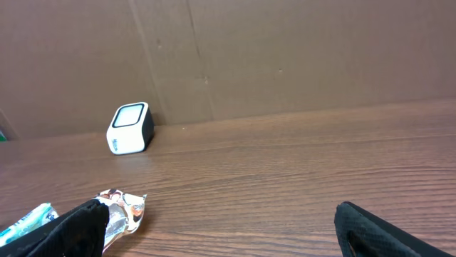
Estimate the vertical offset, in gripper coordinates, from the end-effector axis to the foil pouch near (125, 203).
7 in down
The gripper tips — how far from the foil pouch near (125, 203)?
approx 12 in
